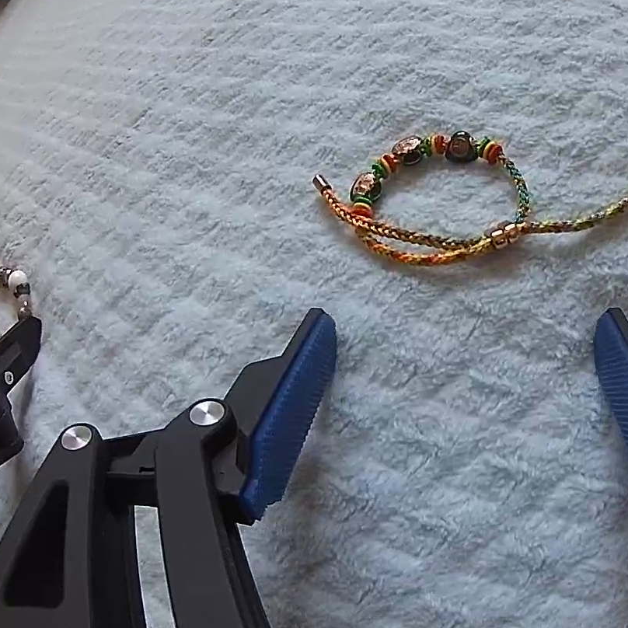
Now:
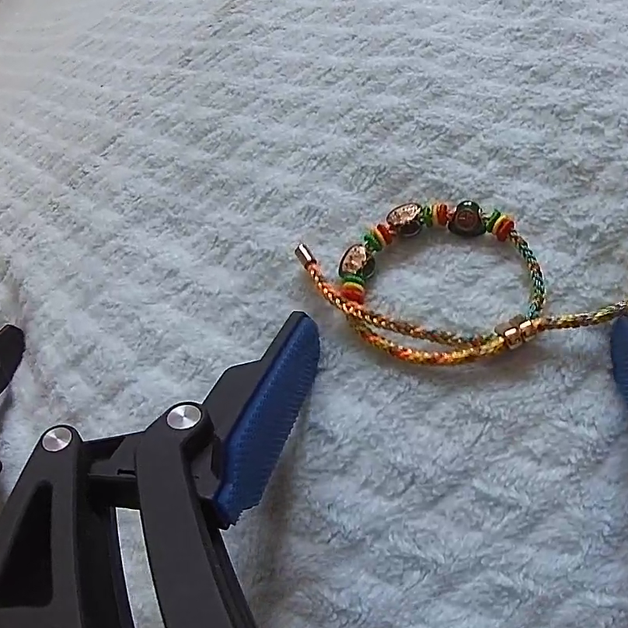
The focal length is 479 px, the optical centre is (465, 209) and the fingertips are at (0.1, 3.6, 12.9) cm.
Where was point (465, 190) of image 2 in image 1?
[460, 124]
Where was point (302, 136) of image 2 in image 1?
[317, 92]
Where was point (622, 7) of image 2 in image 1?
out of view
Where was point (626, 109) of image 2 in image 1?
[601, 50]
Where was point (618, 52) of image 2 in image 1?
[595, 5]
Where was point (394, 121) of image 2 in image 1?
[397, 74]
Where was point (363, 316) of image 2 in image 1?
[370, 227]
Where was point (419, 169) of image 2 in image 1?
[420, 111]
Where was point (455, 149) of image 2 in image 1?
[451, 93]
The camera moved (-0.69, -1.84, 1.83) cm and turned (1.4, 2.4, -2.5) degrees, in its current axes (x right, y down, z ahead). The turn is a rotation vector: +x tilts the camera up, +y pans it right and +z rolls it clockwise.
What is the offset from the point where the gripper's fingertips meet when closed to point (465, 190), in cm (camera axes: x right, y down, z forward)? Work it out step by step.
In image 1: (460, 124)
Lens distortion: small
With the camera's turn undone = (460, 124) rotated by (-1.4, -2.4, 2.5) degrees = (443, 135)
Shift in y = 135 − 190 = -55 px
Pixels from centre = 135 − 209 = -74 px
Depth = (focal length × move down − pixels from centre × move ahead) ÷ shift = (479 × (-1.84) − (-74) × 1.83) ÷ (-55) = (-881.36 − (-135.42)) ÷ (-55) = -745.94 ÷ (-55) = 13.6 cm
Right of the camera = (x − centre x) × depth ÷ focal length = (465 − 465) × 13.6 ÷ 479 = 0.0 cm
Down from the camera = (y − centre y) × depth ÷ focal length = (190 − 209) × 13.6 ÷ 479 = -0.5 cm
Offset = (right, down, depth) − fingertips = (0.0, -0.5, 13.6) − (0.1, 3.6, 12.9) = (-0.1, -4.1, 0.7) cm
If I closed now, would that point be between the fingertips? no
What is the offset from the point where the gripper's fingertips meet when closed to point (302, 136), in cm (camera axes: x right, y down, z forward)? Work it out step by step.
In image 1: (317, 92)
Lens distortion: too large to triangulate
Depth ≈ 15.2 cm
Right of the camera ≈ -5.4 cm
Down from the camera ≈ -2.4 cm
Offset = (right, down, depth) − fingertips = (-5.4, -2.4, 15.2) − (0.1, 3.6, 12.9) = (-5.5, -6.0, 2.3) cm
If I closed now, would that point be between the fingertips? no
